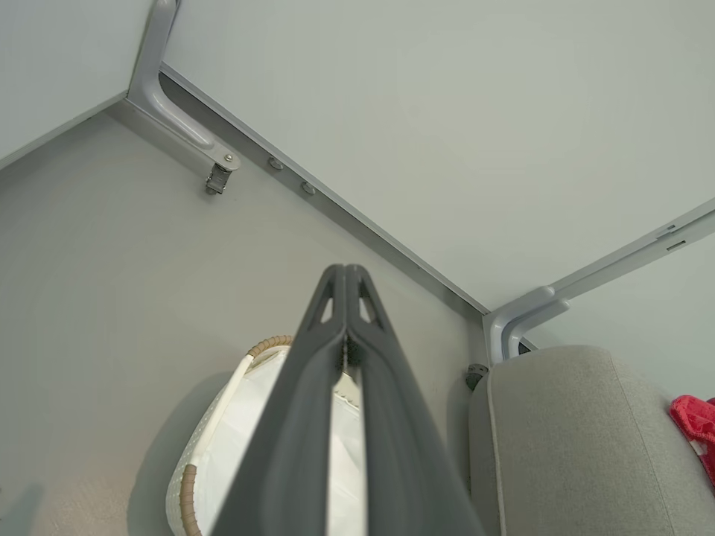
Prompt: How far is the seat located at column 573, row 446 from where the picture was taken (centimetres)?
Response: 54.7 cm.

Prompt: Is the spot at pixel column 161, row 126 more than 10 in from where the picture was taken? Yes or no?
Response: Yes.

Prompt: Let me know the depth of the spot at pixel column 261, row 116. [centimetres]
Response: 68.9 cm.

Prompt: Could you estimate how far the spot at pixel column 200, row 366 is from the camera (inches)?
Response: 19.9 in.

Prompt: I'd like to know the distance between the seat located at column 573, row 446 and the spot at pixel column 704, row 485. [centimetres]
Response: 16.9 cm.

